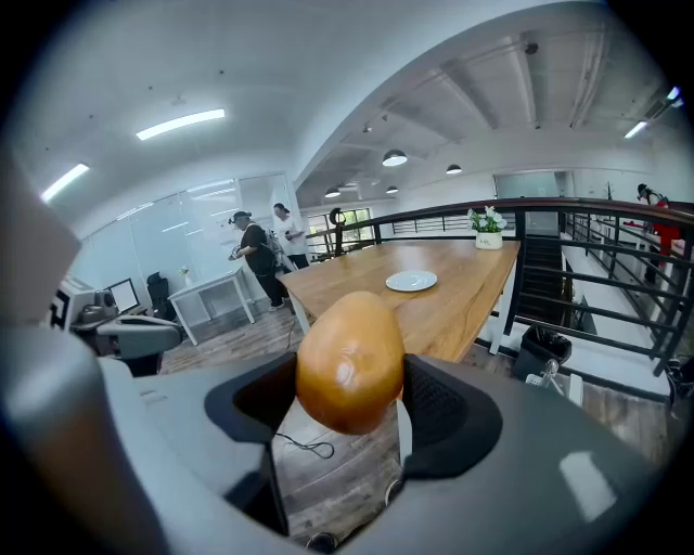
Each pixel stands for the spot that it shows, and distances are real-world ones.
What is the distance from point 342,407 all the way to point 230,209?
364.7 centimetres

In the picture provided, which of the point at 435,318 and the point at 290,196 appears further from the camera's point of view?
the point at 290,196

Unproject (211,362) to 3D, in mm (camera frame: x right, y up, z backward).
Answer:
(-1493, -971, -1352)

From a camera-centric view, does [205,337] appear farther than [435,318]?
Yes

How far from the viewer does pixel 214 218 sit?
248.4cm

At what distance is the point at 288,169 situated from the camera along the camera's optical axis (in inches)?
118.34

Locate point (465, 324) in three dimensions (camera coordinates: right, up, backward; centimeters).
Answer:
(21.9, -9.4, -25.9)

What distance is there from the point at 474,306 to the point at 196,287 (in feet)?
8.726

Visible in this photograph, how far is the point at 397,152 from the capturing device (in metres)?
2.714

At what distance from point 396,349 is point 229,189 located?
3781 mm

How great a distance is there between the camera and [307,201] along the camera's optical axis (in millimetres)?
5406

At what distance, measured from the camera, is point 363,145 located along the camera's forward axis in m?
4.066

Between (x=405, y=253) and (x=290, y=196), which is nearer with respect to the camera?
(x=405, y=253)

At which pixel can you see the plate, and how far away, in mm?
(411, 282), 480 mm

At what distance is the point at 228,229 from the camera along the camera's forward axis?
2.650m

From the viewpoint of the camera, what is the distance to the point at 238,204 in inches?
105.47

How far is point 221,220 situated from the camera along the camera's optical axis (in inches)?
100.95

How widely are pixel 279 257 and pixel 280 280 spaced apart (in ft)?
5.382
